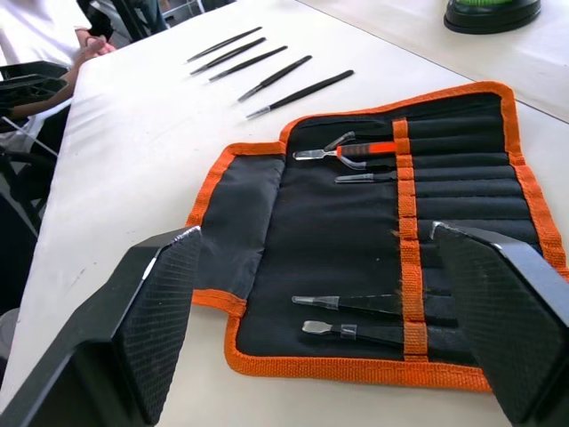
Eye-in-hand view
Input: Can you see whether pixel (52, 315) or pixel (329, 250) is farther from the camera?
Output: pixel (52, 315)
Input: I'd like to know which is nearer the camera: pixel (284, 280) or pixel (152, 408).
Output: pixel (152, 408)
Input: What's the range from the camera to pixel (150, 193)?
Output: 30.5 cm
Input: Estimate how far from the lens pixel (77, 258) is.
Output: 27.2 cm
